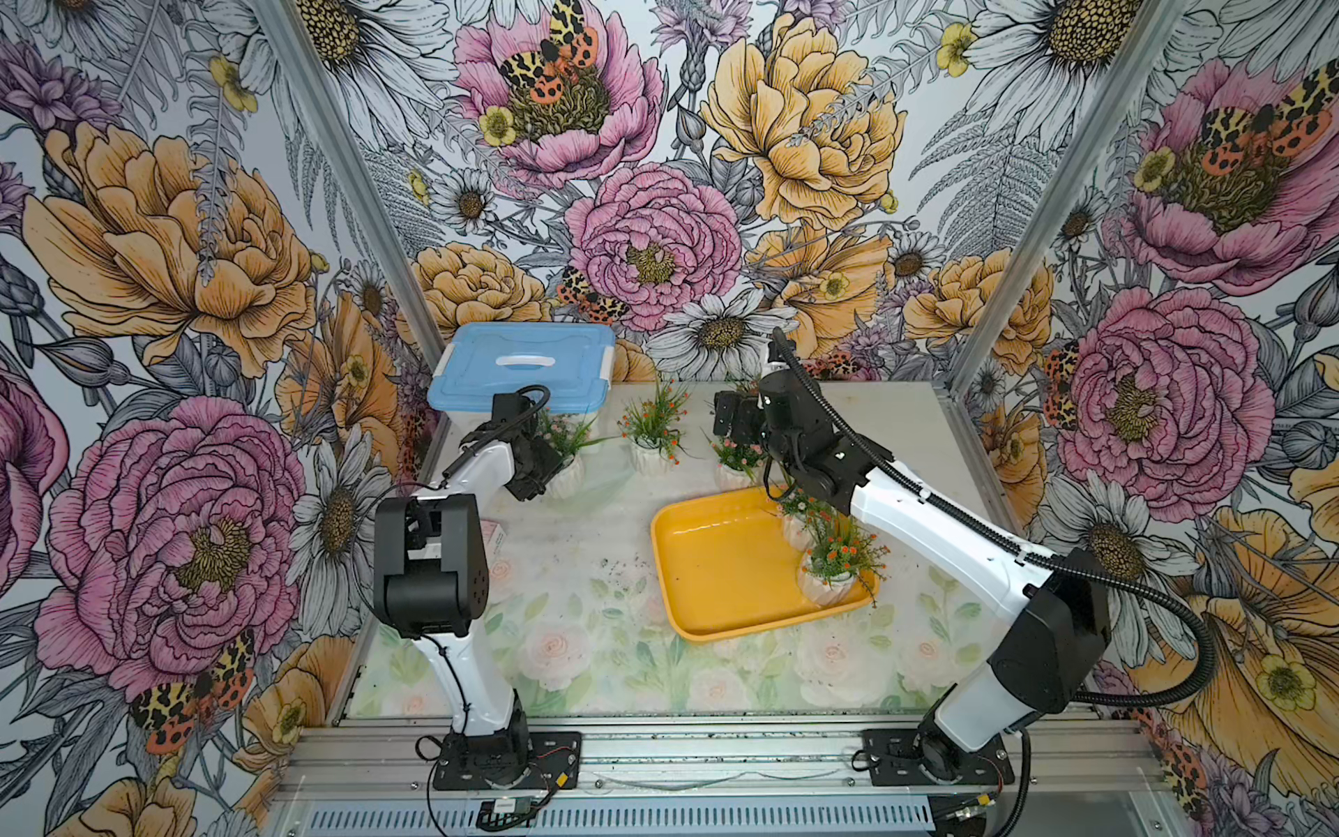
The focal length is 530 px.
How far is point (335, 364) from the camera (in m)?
0.860
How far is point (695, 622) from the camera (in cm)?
87.3
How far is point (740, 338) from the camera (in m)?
1.192
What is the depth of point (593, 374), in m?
1.008
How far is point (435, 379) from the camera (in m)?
1.005
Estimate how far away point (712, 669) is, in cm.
83.9
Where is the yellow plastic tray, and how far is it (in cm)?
(726, 566), 94.7 cm
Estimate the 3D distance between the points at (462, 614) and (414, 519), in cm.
11.1
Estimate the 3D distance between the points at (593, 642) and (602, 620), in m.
0.037
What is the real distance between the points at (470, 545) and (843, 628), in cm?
63.7
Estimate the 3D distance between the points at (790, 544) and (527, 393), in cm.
53.8
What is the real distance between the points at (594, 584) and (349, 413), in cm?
50.7
